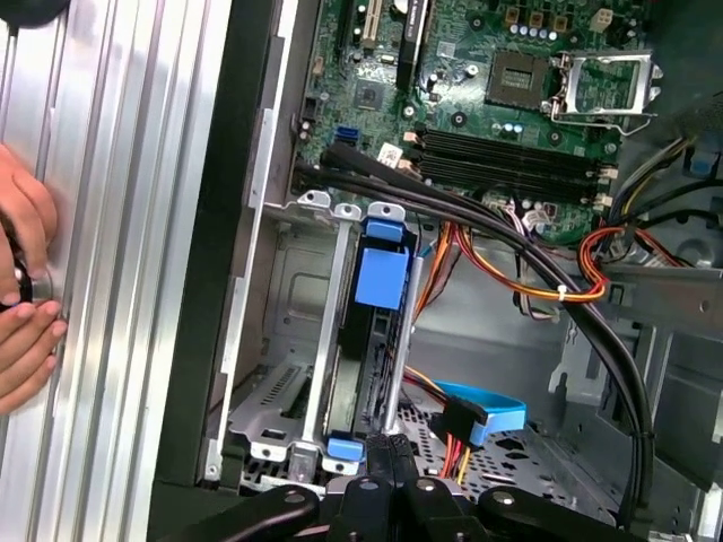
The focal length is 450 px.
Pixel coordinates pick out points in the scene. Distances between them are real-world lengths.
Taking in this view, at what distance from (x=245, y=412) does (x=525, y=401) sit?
0.24m

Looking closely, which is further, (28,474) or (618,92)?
(28,474)

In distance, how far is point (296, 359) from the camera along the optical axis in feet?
1.20

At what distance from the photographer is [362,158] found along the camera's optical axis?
27.7cm

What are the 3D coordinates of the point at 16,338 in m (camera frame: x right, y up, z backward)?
(-0.272, -0.049, -0.348)

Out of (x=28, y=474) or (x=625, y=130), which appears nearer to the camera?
(x=625, y=130)

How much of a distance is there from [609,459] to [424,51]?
29.9 centimetres

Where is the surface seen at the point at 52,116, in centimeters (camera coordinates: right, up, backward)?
(-25.9, 13.3, -36.9)

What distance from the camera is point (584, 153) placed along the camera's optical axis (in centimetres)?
34.0

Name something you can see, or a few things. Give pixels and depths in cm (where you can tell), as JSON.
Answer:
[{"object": "disk", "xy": [381, 281], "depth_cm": 20.8}, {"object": "blue flat cable", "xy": [487, 409]}]

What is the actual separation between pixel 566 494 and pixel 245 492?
18.0 cm

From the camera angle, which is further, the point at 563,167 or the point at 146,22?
the point at 146,22

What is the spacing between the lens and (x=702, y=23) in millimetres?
279

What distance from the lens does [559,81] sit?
337 mm

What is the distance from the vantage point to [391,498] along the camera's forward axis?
0.11 metres

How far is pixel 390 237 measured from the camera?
20.3 centimetres

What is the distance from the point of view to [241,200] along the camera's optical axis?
0.19 m

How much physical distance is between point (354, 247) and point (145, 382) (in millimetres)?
263
